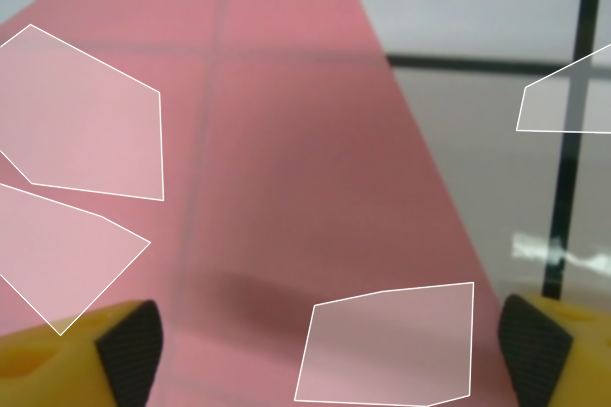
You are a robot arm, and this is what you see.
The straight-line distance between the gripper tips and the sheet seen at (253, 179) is 1.8 in.
